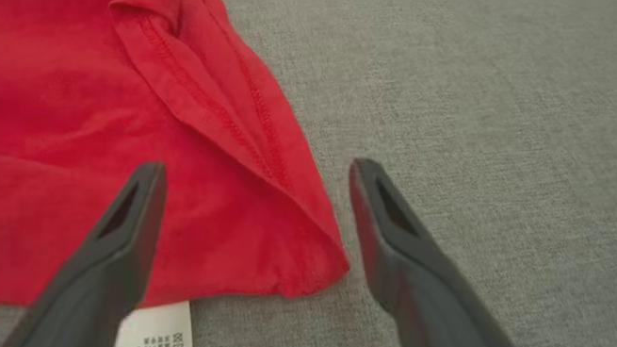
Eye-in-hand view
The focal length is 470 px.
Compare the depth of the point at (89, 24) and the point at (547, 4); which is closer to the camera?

the point at (89, 24)

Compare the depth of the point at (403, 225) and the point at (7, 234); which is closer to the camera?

the point at (403, 225)

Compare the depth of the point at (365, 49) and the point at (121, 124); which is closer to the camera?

the point at (121, 124)

